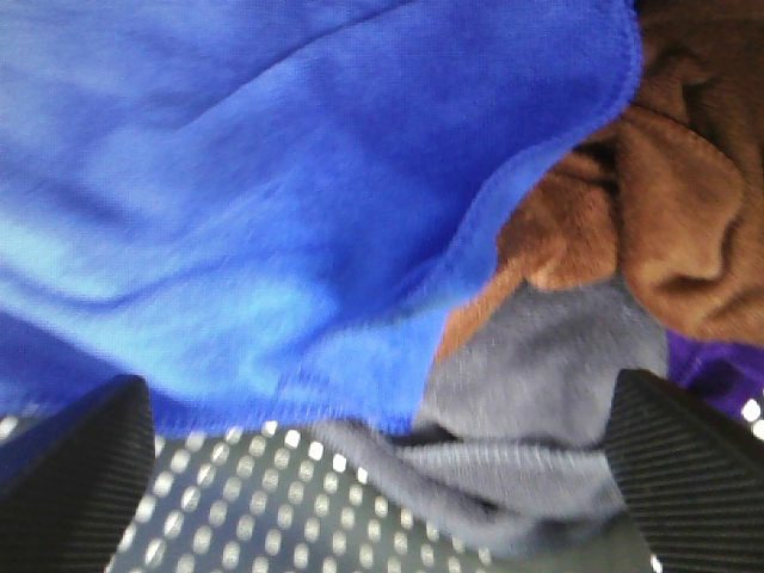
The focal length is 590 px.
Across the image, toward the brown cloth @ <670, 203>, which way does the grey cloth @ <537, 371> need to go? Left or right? right
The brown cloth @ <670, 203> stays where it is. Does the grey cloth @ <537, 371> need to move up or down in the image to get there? up
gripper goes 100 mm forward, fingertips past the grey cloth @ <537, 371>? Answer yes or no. yes
